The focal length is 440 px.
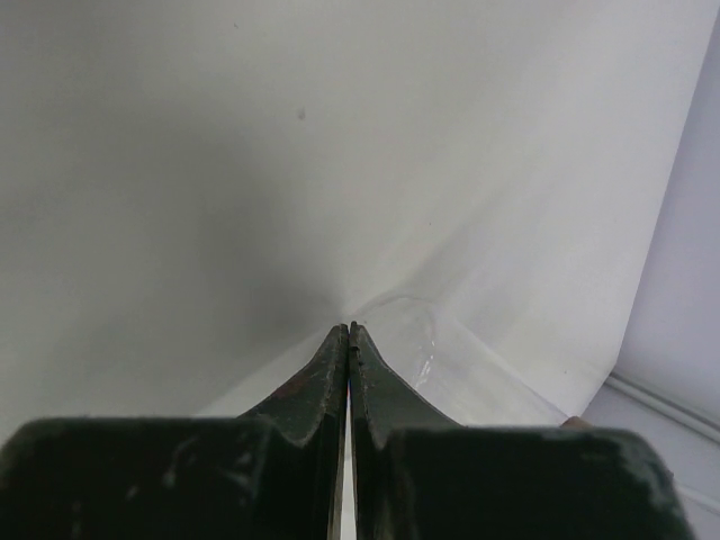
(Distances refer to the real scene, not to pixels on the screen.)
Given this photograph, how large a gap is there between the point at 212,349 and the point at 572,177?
229mm

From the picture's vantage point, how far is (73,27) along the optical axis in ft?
0.239

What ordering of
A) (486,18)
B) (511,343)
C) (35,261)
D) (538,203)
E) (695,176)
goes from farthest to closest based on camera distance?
(695,176) > (511,343) > (538,203) > (486,18) > (35,261)

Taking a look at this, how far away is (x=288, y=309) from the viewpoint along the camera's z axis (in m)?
0.135

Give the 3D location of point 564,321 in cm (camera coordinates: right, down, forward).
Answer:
(17.1, 4.0, 36.8)

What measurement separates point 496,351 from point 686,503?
0.552 m

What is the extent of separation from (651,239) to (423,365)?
457 millimetres

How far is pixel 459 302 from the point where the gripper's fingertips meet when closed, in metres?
0.081

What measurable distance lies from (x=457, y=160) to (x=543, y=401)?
0.349 metres

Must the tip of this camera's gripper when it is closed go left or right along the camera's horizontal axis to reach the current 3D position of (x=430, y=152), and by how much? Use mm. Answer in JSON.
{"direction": "right", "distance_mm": 28}

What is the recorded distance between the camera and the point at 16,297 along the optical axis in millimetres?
82

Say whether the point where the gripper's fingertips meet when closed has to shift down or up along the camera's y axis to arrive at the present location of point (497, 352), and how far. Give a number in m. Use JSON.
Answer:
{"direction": "down", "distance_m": 0.030}

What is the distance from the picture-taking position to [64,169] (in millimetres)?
80

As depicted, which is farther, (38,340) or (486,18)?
(486,18)

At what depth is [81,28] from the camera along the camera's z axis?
74 mm

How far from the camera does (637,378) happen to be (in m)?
0.704

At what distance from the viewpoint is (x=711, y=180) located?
1.424 ft

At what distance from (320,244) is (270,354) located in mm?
38

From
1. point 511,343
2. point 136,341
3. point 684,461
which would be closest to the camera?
point 136,341

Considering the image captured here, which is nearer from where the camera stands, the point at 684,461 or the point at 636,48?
the point at 636,48

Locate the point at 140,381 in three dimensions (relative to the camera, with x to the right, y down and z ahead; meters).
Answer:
(-0.054, 0.027, 0.108)

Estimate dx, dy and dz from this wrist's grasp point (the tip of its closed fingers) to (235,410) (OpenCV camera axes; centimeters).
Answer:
(-3.5, 2.2, -1.3)

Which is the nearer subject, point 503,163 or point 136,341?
point 136,341

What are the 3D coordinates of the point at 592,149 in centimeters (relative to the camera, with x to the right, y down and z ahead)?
(14.0, -7.5, 26.3)

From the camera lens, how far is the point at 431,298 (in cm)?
19.1

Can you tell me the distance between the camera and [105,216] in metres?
0.088

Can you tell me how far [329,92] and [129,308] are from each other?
0.236ft
